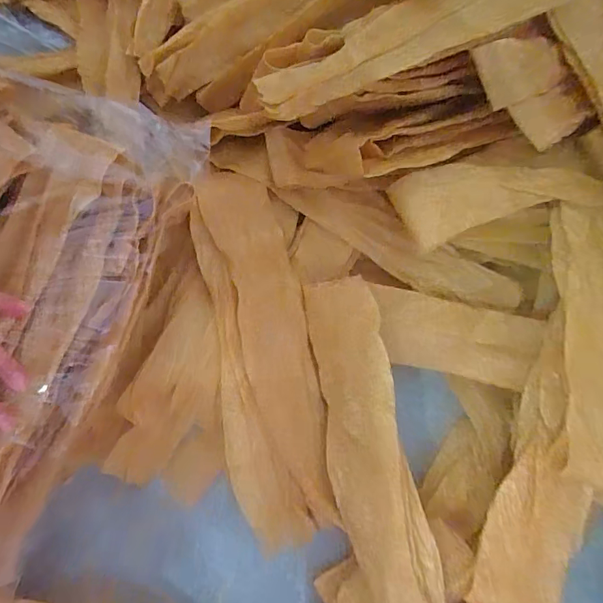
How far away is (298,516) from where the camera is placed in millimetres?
456

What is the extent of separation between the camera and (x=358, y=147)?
0.447 meters

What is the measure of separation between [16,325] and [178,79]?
32.8 centimetres

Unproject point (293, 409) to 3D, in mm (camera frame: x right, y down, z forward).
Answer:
(-12, 107, 468)

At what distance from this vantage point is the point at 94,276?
343 mm

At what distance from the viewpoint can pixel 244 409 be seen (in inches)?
17.92

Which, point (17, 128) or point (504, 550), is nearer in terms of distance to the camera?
point (17, 128)

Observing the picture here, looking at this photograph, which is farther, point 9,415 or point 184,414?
point 184,414

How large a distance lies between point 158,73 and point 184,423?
39.6cm

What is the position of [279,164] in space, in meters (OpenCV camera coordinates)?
(-0.025, -0.153, 0.463)

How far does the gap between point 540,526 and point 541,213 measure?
29.3 centimetres

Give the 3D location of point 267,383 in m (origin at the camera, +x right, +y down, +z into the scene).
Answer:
(-0.038, 0.081, 0.463)

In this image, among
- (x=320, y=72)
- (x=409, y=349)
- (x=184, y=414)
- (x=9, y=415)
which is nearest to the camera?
(x=9, y=415)

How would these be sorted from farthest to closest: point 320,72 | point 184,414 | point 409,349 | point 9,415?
1. point 409,349
2. point 184,414
3. point 320,72
4. point 9,415

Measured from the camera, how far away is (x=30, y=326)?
325mm

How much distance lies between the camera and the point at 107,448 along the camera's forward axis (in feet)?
1.395

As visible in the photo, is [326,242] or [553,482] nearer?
[553,482]

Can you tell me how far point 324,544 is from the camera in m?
0.474

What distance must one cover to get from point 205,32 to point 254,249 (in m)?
0.263

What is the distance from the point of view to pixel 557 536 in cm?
42.9

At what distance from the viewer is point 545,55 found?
440 millimetres

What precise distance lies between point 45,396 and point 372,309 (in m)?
0.315

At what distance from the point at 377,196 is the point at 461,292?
0.461 feet
